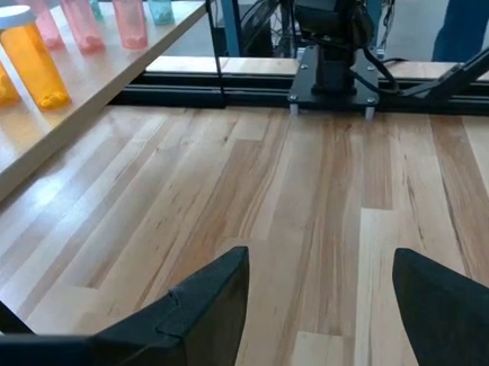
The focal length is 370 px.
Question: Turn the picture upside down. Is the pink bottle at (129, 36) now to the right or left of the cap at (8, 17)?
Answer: left

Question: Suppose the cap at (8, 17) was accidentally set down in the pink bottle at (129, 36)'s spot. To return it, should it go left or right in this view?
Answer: left

